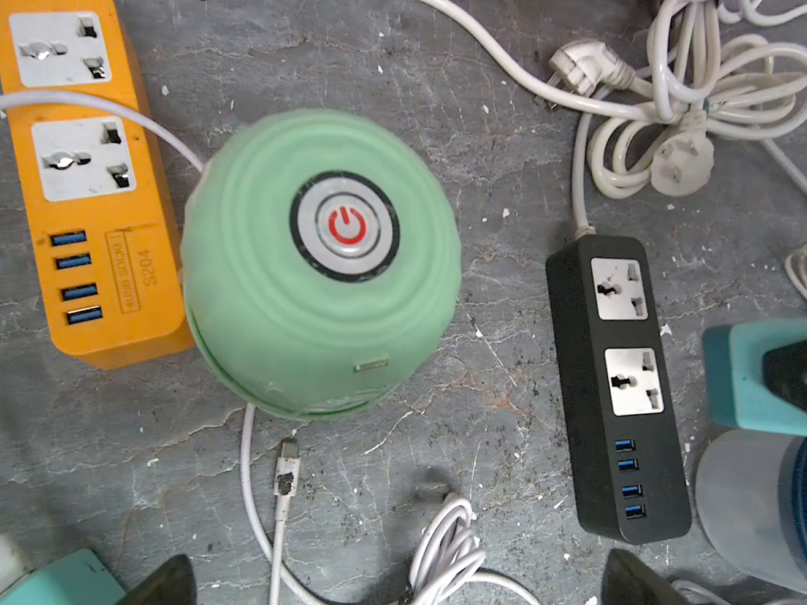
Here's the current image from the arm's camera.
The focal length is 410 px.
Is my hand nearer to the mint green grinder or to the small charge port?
closer: the small charge port
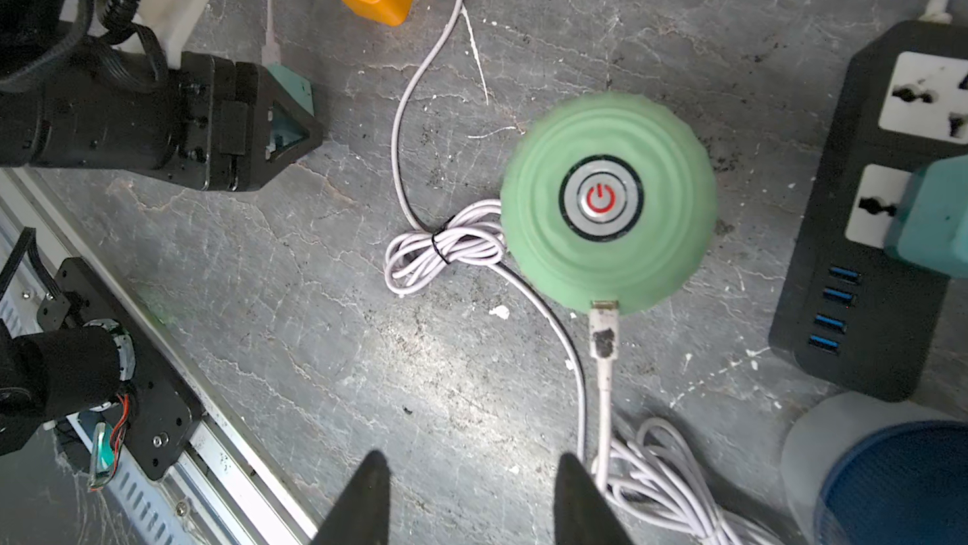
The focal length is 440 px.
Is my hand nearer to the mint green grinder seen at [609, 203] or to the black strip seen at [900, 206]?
closer: the mint green grinder
